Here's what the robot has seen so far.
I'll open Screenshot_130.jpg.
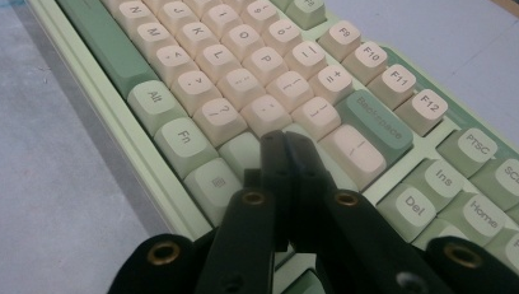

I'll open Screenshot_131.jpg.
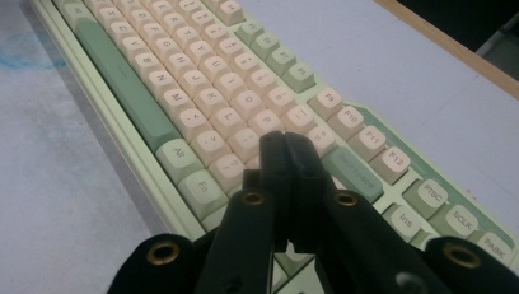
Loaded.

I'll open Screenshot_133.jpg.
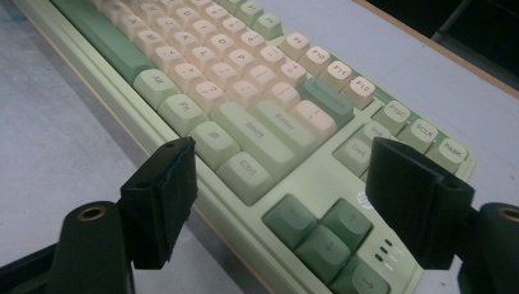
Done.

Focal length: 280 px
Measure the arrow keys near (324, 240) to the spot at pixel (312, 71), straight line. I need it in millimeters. About 118 millimetres.
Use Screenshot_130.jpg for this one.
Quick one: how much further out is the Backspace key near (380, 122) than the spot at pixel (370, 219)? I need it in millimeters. About 60 millimetres.
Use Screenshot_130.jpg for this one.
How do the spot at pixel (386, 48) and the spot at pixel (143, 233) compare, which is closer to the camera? The spot at pixel (143, 233).
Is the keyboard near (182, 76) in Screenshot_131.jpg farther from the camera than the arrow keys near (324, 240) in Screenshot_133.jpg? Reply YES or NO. YES.
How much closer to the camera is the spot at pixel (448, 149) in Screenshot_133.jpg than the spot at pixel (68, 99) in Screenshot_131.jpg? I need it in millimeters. 26 millimetres.
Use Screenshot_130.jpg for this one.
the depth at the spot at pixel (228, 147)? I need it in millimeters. About 110 millimetres.
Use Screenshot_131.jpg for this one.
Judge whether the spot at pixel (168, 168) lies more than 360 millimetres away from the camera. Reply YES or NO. NO.
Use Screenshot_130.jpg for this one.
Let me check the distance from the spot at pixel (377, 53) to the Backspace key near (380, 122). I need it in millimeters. About 42 millimetres.
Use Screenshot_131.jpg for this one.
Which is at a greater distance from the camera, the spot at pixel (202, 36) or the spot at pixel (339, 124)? The spot at pixel (202, 36).
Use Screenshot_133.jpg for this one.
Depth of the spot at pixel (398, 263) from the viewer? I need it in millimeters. About 122 millimetres.
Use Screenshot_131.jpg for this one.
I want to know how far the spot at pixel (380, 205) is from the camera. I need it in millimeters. About 156 millimetres.
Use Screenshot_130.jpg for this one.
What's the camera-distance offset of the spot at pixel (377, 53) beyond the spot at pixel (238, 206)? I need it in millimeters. About 74 millimetres.
